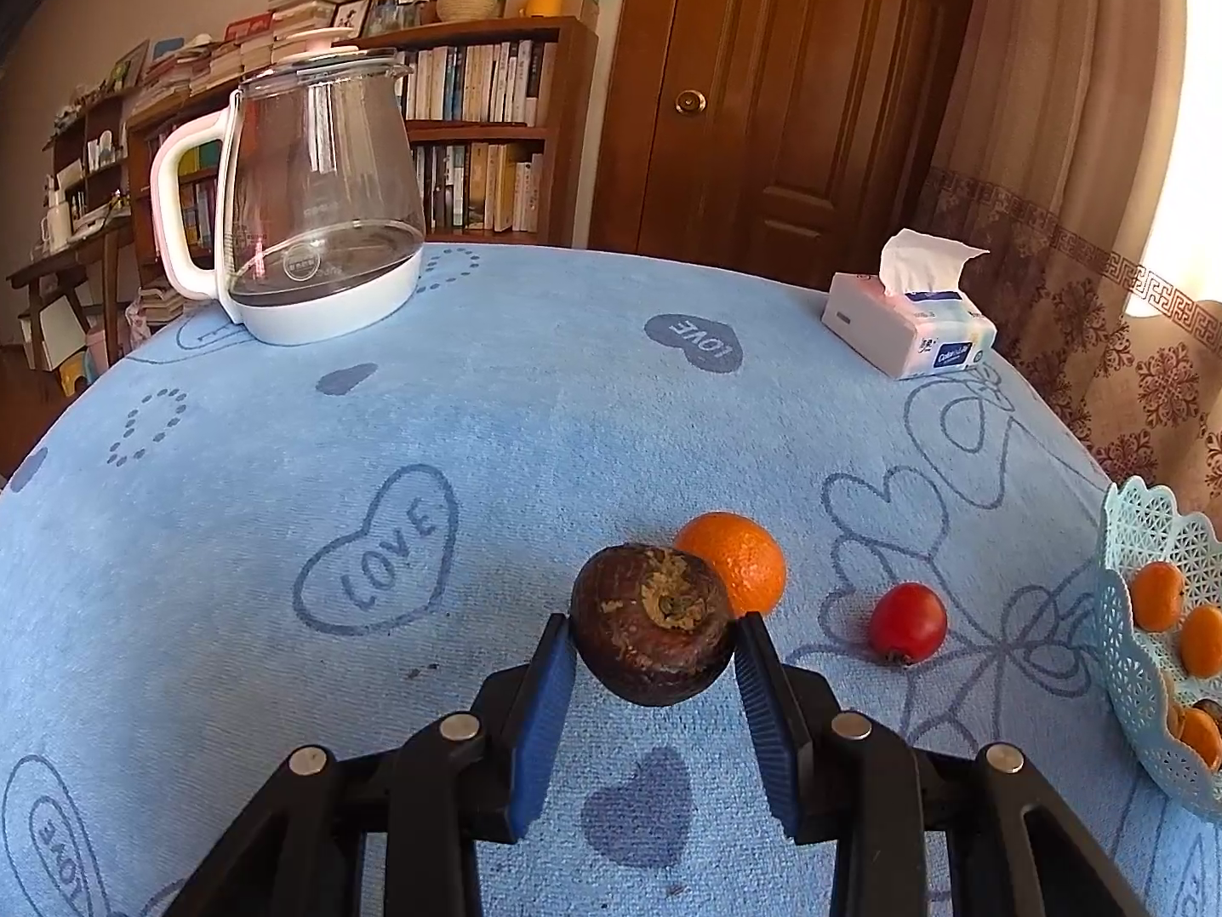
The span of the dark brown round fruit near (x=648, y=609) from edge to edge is 1.4 inches.
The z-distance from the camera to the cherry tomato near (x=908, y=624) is 6.4 inches.
